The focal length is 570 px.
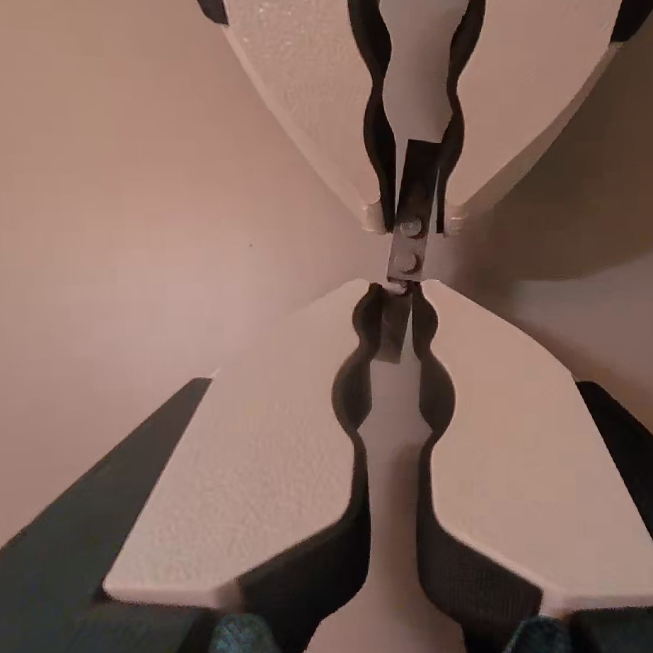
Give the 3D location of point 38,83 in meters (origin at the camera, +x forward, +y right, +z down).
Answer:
(0.212, -0.096, -0.084)

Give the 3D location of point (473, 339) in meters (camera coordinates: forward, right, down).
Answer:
(0.103, 0.028, 0.002)

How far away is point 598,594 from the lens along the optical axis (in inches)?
2.36

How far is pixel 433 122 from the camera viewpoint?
0.172 metres

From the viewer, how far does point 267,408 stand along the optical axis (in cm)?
9.0

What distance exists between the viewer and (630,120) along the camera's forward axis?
0.155 meters

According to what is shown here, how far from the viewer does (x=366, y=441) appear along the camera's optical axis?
0.165 meters

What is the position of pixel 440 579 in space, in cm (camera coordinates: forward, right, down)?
(7.1, 1.5, 3.2)

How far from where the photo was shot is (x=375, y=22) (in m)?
0.100

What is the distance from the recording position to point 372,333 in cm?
12.0

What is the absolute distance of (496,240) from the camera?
0.162m

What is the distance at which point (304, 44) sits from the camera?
9.7cm
